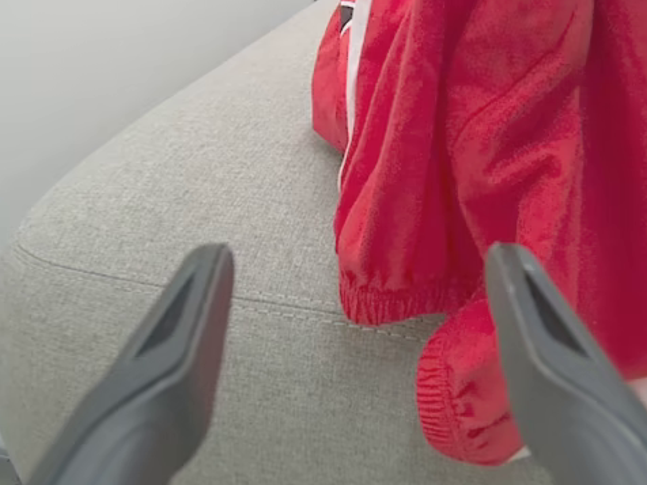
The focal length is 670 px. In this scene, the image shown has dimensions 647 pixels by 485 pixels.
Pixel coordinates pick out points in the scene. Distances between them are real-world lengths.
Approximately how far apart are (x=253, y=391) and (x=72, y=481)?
0.25 m

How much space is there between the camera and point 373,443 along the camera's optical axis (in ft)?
0.99

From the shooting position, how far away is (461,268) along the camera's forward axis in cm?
22.2

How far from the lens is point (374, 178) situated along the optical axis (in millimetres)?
211

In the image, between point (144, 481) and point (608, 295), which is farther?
point (608, 295)

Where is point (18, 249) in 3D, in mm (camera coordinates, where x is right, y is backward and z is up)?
(-176, -400, -3)

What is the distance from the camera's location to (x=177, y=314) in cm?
9.3

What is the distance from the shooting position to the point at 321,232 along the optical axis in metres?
0.33

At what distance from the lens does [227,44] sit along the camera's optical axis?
1.11 metres

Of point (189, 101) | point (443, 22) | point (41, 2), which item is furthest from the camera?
point (41, 2)

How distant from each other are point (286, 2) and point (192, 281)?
1.29 m

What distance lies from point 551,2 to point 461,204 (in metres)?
0.06

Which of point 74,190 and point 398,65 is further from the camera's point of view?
point 74,190

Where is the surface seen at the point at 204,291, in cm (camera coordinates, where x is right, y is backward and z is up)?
(-1.6, -9.5, -0.7)

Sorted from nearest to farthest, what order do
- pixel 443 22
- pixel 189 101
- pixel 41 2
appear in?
pixel 443 22
pixel 189 101
pixel 41 2

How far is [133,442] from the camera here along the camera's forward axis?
2.99 inches

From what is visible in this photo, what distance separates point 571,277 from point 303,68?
1.188ft

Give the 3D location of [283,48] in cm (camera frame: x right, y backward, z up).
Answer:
(-3.3, -57.6, 16.9)

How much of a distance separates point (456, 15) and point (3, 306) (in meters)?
0.32

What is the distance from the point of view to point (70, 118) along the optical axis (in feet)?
2.65

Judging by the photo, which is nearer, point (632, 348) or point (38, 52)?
point (632, 348)

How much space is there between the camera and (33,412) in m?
0.39

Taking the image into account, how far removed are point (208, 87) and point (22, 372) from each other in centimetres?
25.0
